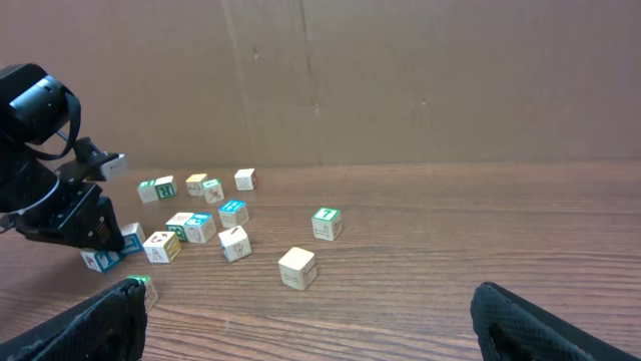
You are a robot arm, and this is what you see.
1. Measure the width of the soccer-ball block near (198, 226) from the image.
Probably around 43 mm.
